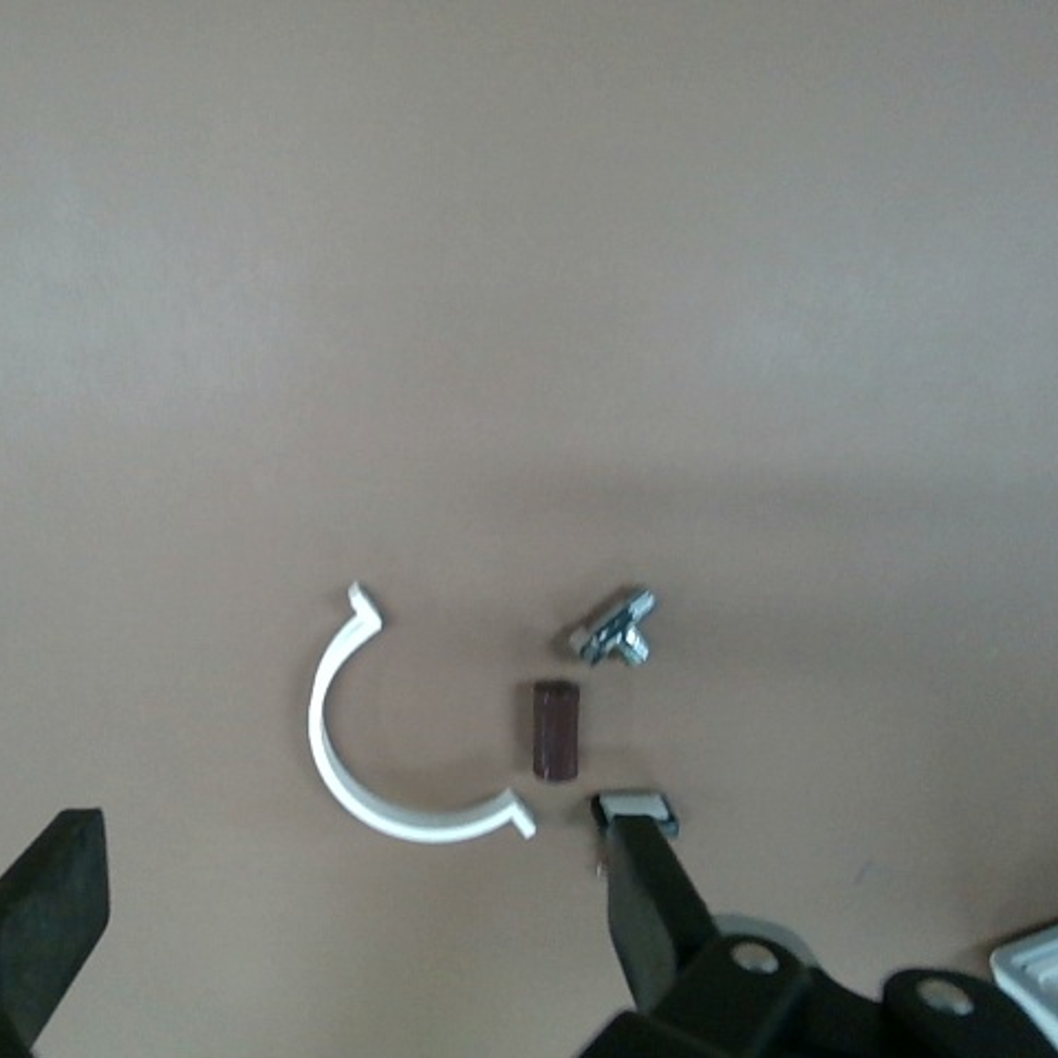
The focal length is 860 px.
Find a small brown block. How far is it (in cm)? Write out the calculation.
Location: (556, 732)
Opposite edges: (555, 679), (555, 783)
Apparent span = 783 − 679 = 104 px
True span ≈ 6.8 cm
Distance = focal length × true span / apparent span = 860 × 6.8 / 104 = 56.2 cm
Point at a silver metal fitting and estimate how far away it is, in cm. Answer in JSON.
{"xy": [618, 627], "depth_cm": 54.5}
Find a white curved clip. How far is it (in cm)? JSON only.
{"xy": [327, 730], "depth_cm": 56.6}
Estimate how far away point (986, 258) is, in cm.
53.1
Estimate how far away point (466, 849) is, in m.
0.585
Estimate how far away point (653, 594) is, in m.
0.558
